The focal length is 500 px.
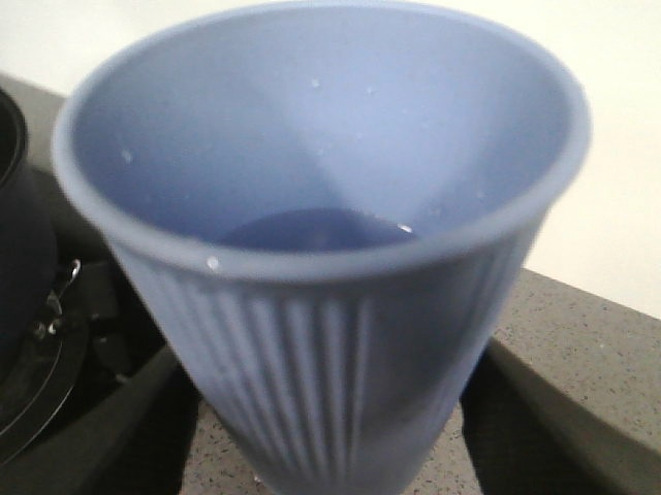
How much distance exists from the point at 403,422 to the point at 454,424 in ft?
0.045

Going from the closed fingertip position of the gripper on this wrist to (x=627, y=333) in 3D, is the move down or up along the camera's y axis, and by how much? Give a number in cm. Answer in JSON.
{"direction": "down", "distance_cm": 4.1}

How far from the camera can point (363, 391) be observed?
0.076 m

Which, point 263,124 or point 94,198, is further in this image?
point 263,124

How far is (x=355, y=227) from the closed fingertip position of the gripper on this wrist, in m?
0.040

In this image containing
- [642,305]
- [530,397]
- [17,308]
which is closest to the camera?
[530,397]

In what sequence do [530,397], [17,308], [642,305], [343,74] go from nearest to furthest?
1. [530,397]
2. [343,74]
3. [17,308]
4. [642,305]

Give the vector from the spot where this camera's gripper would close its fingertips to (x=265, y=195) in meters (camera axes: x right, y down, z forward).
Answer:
(-0.018, -0.042, 0.011)

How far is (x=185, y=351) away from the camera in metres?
0.079

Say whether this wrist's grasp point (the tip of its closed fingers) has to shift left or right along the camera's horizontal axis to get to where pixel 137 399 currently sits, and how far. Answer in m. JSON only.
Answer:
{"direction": "left", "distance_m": 0.034}

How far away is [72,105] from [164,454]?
5.5 centimetres

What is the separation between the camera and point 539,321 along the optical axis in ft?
1.248

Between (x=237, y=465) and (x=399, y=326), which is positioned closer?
(x=399, y=326)

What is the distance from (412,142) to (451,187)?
0.55 inches

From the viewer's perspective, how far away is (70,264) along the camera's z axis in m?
0.278

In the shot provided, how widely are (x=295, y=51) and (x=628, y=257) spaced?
1.161 feet

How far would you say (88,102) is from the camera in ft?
0.274

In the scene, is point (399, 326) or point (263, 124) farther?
point (263, 124)

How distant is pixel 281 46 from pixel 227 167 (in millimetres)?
29

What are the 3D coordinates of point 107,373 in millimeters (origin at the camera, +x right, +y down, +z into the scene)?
(-132, 80, 296)

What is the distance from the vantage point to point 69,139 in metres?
0.076

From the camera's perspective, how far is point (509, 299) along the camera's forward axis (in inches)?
15.46

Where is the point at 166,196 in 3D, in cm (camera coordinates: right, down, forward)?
(-3.4, -0.8, 10.4)

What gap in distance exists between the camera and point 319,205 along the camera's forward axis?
0.136m

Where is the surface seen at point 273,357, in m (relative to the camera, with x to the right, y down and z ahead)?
(-0.008, 0.016, 0.069)

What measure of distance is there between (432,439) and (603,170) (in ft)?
1.028

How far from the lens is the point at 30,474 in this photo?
2.63 inches
